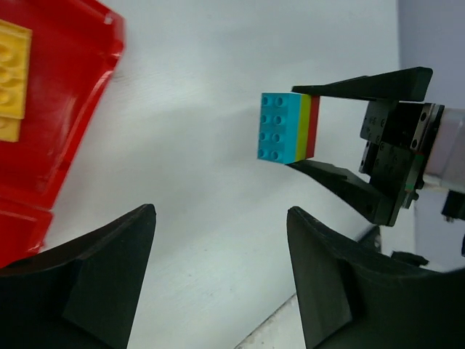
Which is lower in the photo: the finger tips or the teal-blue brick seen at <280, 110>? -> The finger tips are lower in the photo.
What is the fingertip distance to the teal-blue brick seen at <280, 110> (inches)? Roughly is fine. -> 5 inches from the fingertips.
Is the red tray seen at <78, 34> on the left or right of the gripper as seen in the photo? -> Left, as far as I can tell.
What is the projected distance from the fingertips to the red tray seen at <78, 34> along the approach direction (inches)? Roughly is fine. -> I'd say 7 inches.
